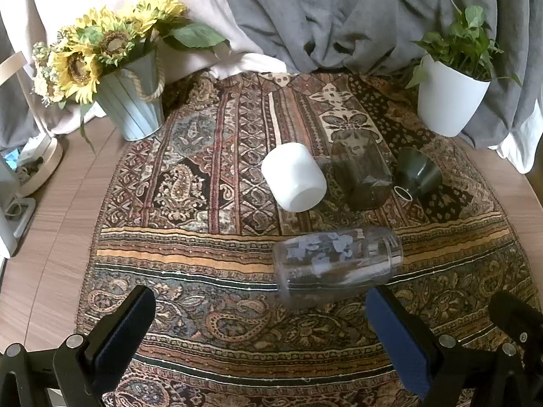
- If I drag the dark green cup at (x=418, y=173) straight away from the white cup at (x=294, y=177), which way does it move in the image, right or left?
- right
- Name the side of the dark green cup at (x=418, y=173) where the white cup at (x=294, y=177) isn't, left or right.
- right
